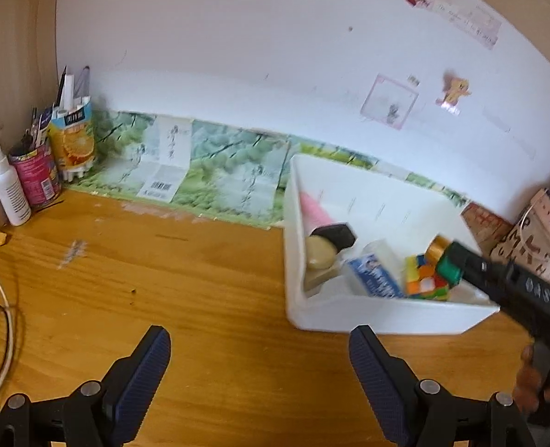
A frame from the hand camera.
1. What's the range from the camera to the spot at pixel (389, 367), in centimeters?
8.0cm
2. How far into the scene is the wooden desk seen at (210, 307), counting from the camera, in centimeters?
30.3cm
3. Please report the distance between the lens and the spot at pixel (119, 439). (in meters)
0.052m
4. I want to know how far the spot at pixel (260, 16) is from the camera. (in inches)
12.1in
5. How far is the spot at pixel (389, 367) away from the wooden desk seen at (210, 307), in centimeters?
25.3cm
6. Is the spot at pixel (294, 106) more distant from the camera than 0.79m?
no
